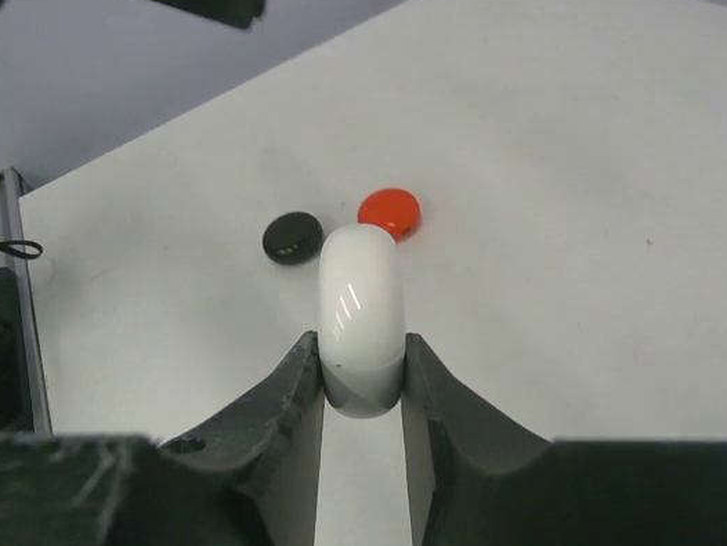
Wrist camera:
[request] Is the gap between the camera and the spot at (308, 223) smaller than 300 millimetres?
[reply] no
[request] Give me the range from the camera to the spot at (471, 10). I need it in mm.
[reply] approx. 641 millimetres
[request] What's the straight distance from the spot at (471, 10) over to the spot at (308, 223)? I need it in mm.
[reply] approx. 389 millimetres
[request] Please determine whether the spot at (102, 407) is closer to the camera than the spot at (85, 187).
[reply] yes
